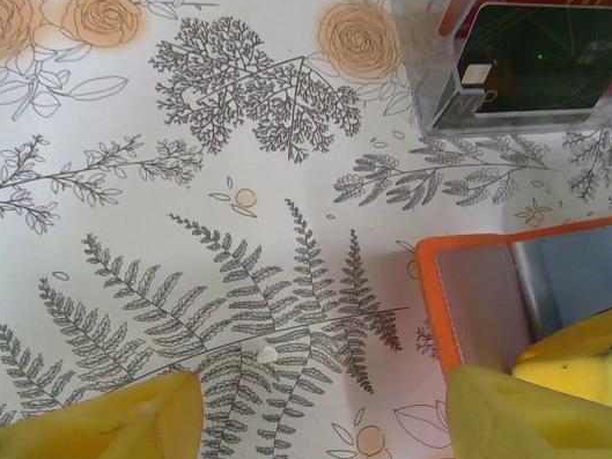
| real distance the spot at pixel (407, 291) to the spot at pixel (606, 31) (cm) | 13 |
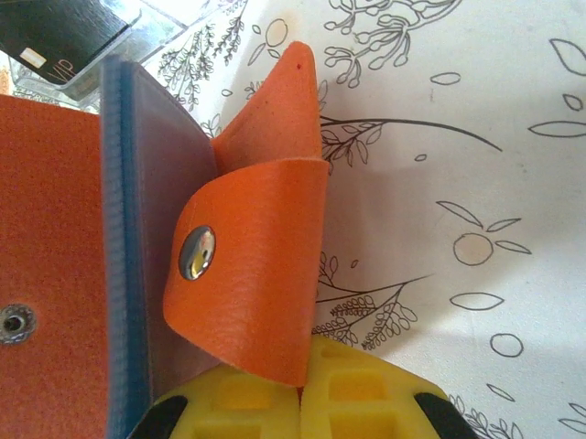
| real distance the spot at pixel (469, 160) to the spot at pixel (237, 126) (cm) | 6 |
